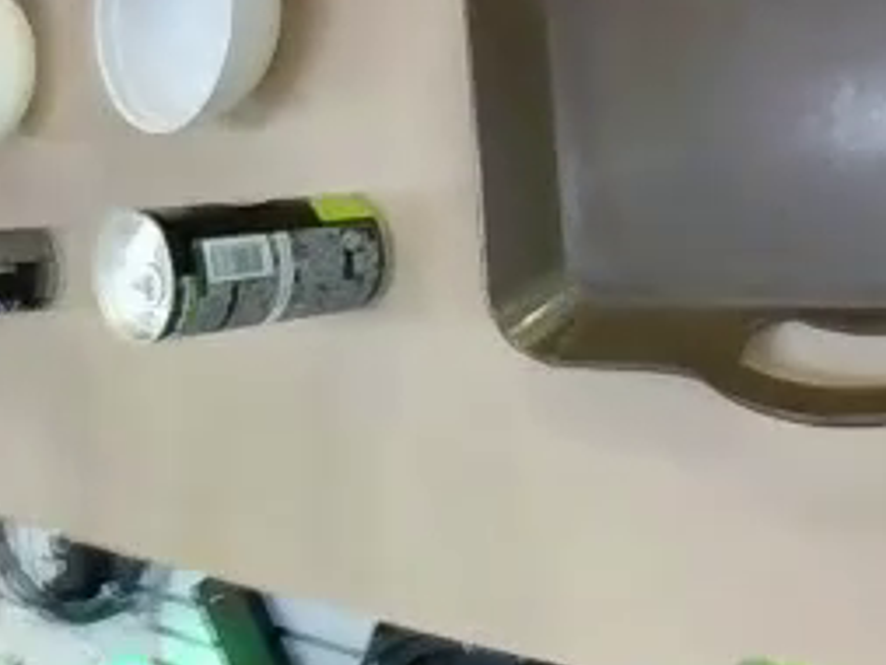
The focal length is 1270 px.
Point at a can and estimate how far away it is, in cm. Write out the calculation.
Position in the image: (267, 264)
Edges: (95, 279), (385, 258)
Apparent size = √((385 − 95)² + (279 − 258)²) = 291 px
Physical size ≈ 12.2 cm
Distance from the camera = focal length × physical size ÷ apparent size = 1270 × 12.2 ÷ 291 = 53.2 cm
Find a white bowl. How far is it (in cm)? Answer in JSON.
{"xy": [152, 12], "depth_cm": 62.1}
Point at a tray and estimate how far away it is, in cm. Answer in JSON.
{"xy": [877, 5], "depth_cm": 36.3}
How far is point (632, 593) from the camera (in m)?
0.47
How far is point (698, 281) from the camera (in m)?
0.43
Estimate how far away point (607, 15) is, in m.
0.44
